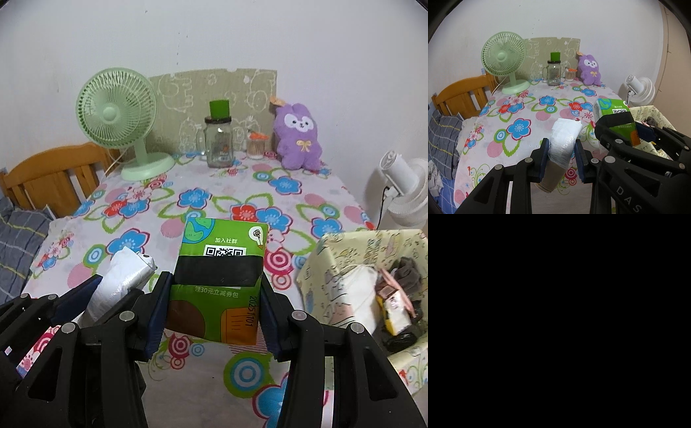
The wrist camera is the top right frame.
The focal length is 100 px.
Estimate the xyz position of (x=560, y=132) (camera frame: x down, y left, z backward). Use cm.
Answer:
(2.0, 0.0, -12.0)

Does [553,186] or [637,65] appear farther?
[637,65]

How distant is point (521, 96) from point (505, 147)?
282 mm

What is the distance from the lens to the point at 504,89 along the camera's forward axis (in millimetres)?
495

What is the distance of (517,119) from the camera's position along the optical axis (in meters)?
0.338

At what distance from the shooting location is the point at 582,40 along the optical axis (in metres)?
0.529

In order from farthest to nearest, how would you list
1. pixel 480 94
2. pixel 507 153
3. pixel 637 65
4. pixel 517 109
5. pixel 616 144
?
pixel 637 65 > pixel 480 94 > pixel 517 109 > pixel 507 153 > pixel 616 144

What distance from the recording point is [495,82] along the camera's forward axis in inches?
21.57

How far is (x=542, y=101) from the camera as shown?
43.1cm

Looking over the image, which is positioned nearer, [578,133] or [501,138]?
[578,133]

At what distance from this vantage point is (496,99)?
44.7 cm

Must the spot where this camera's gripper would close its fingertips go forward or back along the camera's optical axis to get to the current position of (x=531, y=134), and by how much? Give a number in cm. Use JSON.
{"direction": "forward", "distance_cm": 16.0}

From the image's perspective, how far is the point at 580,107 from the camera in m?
0.403

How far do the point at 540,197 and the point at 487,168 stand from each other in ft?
0.520

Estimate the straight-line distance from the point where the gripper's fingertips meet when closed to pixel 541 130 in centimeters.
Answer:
18.3

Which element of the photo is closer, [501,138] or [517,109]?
[501,138]

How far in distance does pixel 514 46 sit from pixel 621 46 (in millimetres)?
772

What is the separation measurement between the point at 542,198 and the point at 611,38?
3.054ft

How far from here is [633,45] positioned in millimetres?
555

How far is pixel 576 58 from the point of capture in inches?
24.05

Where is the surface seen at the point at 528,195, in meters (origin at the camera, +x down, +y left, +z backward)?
(0.048, 0.019, -0.044)

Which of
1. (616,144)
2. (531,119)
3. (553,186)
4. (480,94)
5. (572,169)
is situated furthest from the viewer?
(480,94)

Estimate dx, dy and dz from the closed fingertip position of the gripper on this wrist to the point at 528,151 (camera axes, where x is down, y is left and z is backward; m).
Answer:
(0.062, 0.084, -0.114)

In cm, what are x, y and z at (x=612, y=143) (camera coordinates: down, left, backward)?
(2.6, -4.8, -8.1)

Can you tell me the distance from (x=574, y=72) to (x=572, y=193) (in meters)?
0.607

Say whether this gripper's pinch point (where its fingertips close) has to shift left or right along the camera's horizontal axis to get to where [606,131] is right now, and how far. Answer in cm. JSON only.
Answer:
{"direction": "right", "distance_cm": 4.9}

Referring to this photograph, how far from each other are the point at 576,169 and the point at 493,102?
47.1 cm
